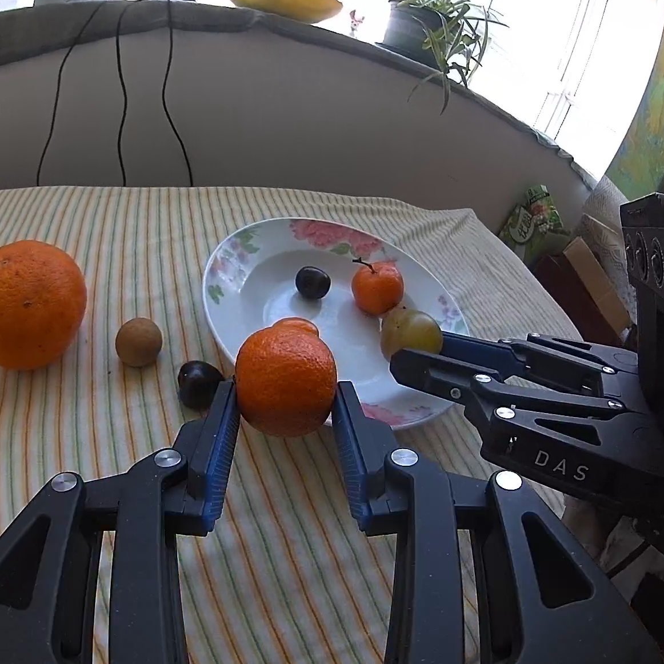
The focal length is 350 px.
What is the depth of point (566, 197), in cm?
74.6
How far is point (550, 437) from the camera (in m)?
0.074
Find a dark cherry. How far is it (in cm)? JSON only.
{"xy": [198, 385], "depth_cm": 16.0}
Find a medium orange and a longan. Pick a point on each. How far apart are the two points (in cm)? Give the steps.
Medium orange: pixel (286, 382), depth ~ 10.4 cm
Longan: pixel (139, 341), depth ~ 16.7 cm
Offset in the image plane ~ 7.4 cm
Depth offset = 16.7 - 10.4 = 6.3 cm
Total distance = sqrt(offset in the image plane**2 + depth offset**2) = sqrt(7.4**2 + 6.3**2) = 9.7 cm
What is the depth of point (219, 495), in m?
0.074
